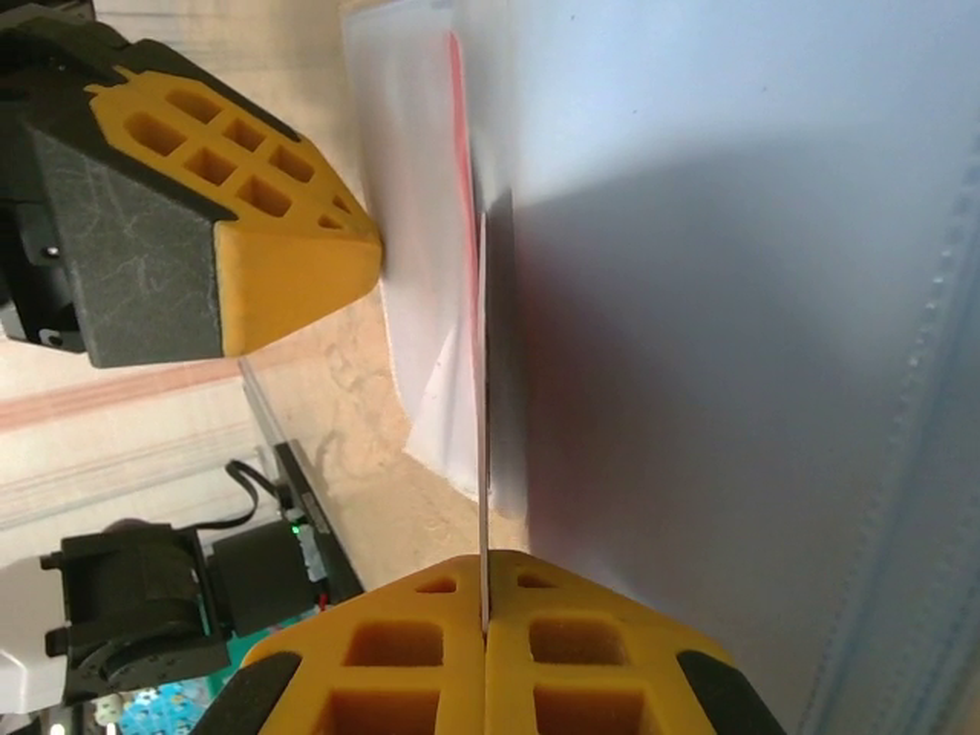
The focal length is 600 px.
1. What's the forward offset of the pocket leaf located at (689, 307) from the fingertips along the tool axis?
0.2 inches
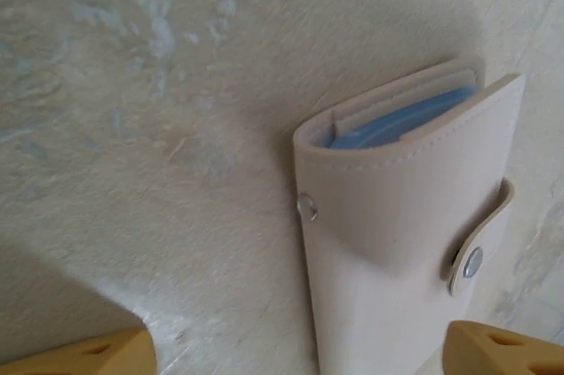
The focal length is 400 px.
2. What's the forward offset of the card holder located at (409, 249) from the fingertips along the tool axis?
0.7 inches
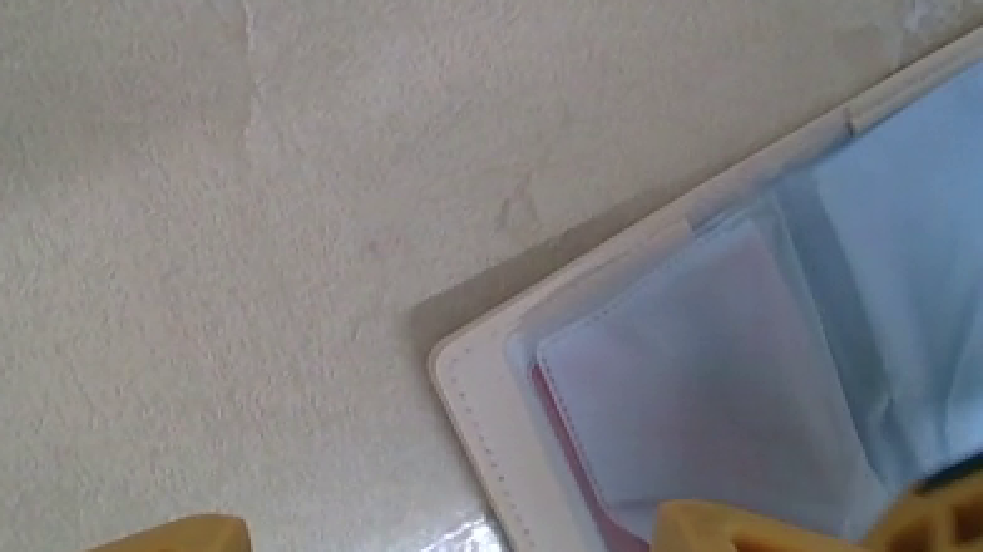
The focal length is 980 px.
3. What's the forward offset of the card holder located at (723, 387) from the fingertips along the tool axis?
3.6 inches
